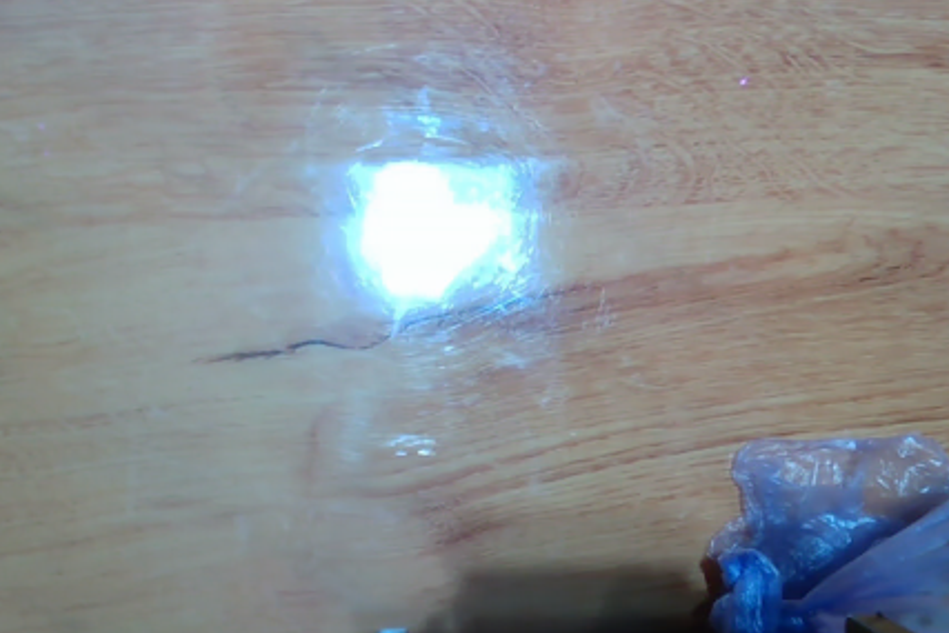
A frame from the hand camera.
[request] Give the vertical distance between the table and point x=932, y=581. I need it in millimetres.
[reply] 92
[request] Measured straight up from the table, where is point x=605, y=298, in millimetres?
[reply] 0
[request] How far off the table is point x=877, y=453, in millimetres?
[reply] 16
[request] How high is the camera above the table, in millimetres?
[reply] 424
